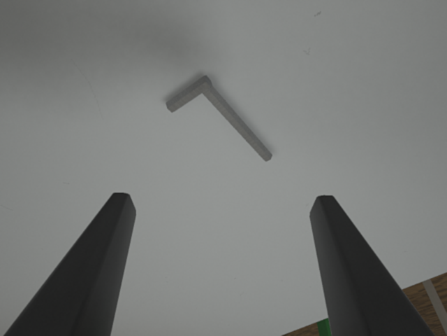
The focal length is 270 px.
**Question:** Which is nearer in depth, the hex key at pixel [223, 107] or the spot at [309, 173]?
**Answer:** The hex key at pixel [223, 107].

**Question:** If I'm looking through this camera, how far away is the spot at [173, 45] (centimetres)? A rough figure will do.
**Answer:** 15 cm.

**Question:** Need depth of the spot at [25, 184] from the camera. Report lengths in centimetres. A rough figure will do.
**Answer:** 24 cm.

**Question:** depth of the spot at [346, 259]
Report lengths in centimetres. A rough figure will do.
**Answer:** 8 cm.

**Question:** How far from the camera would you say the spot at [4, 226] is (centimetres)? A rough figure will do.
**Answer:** 30 cm.

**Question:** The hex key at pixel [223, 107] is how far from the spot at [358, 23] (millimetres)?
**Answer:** 84 mm.

